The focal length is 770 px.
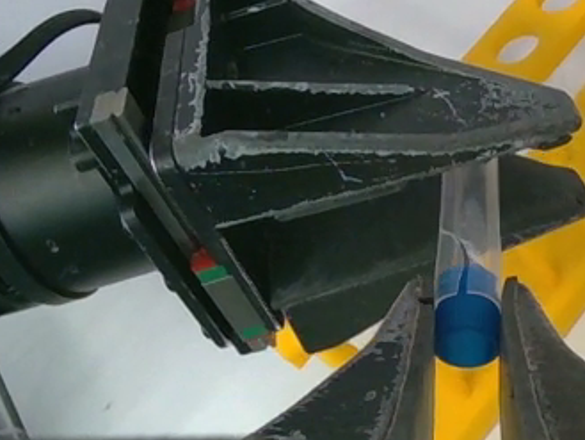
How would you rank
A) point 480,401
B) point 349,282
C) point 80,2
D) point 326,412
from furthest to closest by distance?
point 80,2 → point 480,401 → point 349,282 → point 326,412

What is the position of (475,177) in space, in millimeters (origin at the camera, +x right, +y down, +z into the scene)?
(40, -9, 164)

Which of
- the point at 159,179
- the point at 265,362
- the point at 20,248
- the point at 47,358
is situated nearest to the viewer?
the point at 159,179

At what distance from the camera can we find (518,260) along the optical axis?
337 mm

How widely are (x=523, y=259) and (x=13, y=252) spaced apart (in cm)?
21.3

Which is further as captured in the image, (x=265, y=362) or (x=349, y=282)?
(x=265, y=362)

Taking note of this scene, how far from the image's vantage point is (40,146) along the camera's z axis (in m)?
0.200

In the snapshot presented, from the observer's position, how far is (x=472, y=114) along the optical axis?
0.528 ft

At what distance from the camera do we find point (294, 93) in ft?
0.574

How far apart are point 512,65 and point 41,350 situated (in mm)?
372

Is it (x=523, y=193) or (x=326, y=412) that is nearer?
(x=326, y=412)

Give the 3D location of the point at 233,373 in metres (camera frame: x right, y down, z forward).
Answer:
(-0.029, 0.083, 0.439)

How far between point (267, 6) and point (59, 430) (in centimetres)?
36.6

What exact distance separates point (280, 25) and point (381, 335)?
111 mm

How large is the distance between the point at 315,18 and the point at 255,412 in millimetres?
268

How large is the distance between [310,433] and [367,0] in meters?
0.512

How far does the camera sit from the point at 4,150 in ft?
0.664

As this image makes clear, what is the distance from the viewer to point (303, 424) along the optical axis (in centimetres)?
8.3

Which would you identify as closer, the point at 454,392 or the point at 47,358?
the point at 454,392

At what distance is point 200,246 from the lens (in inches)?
7.04

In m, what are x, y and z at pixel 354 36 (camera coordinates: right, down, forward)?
(0.015, -0.044, 0.187)

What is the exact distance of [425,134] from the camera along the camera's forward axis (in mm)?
160

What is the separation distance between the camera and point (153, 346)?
0.487m
